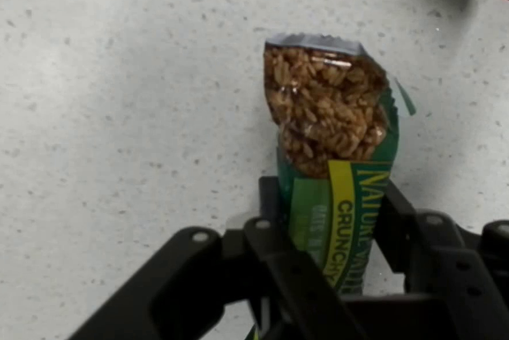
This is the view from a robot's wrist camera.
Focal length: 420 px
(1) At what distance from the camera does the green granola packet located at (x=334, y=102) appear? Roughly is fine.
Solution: 13 cm.
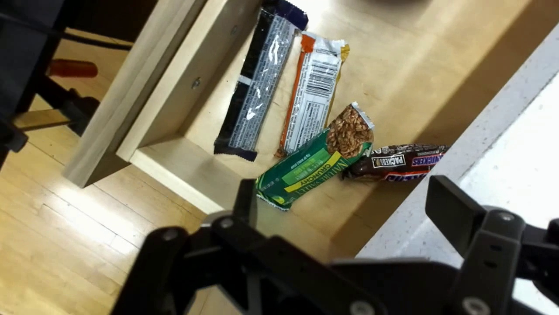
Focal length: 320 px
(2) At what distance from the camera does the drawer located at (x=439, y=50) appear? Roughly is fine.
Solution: 31 cm.
